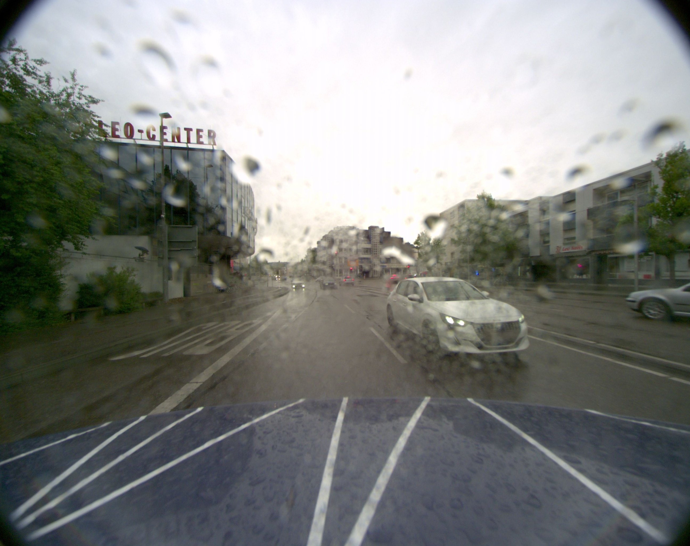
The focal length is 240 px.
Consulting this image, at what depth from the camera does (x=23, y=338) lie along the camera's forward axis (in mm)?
7291

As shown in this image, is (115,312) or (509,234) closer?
(115,312)

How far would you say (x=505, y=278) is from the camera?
1260 inches

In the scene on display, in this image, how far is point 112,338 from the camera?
701 cm

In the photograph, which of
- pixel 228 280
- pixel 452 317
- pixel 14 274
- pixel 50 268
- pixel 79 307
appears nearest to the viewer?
pixel 452 317

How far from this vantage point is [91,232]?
8802 millimetres

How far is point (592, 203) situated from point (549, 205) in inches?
167

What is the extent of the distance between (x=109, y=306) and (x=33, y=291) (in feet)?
10.9

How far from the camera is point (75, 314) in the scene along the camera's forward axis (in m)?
9.61

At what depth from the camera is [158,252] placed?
1632cm

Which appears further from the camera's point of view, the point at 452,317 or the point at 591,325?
the point at 591,325

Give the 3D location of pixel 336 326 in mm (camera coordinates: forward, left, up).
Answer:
(8131, 349, -1706)

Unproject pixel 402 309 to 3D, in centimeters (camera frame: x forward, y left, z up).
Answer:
(600, -138, -84)

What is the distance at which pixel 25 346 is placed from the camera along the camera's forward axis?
6.42 metres

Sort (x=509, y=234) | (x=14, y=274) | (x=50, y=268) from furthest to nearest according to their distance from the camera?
1. (x=509, y=234)
2. (x=50, y=268)
3. (x=14, y=274)

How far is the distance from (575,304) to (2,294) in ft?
69.0

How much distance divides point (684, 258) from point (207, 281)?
37.3m

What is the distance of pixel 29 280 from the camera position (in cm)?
812

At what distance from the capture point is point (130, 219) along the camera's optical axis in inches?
729

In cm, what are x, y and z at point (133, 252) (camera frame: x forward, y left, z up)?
(1861, 1634, 179)

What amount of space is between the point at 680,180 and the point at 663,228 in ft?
8.57

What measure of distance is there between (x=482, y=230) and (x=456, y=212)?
2172 cm

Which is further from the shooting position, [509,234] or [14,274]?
[509,234]
